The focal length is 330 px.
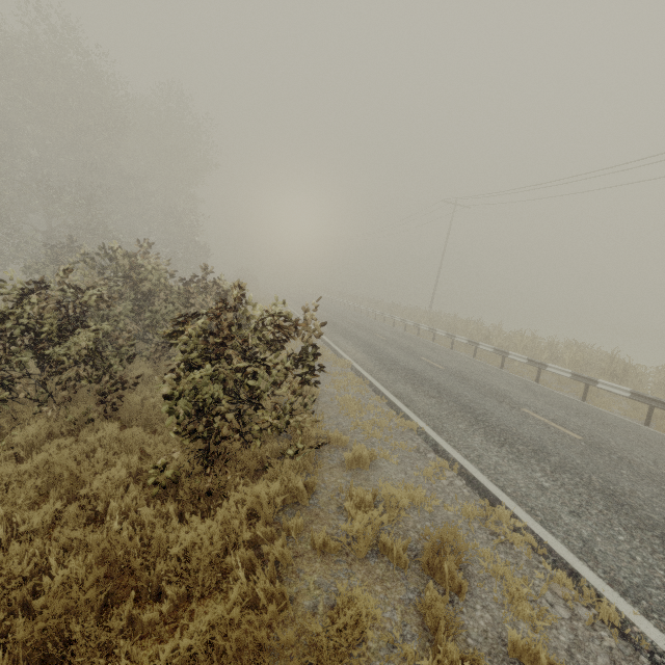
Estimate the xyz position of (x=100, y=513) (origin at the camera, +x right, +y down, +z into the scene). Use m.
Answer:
(-3.13, 2.44, 4.48)

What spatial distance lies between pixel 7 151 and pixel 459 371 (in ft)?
103

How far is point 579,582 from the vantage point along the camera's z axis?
3.91 meters

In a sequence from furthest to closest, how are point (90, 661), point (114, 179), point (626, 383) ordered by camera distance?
point (114, 179) > point (626, 383) > point (90, 661)

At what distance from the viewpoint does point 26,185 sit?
65.7ft

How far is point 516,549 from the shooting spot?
4484 millimetres

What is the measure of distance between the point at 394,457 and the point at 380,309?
28.9 m

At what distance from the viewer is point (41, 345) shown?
18.8 ft

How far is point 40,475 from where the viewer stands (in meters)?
4.67

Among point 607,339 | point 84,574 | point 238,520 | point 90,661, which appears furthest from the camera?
point 607,339

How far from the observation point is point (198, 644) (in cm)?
265

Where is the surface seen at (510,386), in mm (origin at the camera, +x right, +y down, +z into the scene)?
(6469, 1943, 12070)

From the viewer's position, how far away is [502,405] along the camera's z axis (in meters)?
9.62

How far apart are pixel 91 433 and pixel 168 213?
95.7ft

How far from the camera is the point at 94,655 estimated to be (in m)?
2.80

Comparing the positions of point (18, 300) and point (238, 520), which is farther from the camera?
point (18, 300)

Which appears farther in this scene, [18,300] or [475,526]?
[18,300]

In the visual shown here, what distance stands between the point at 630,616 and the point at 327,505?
3.54 meters

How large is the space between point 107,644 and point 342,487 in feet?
10.3

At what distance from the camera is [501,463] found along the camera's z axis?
6359 mm

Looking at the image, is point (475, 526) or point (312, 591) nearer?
point (312, 591)
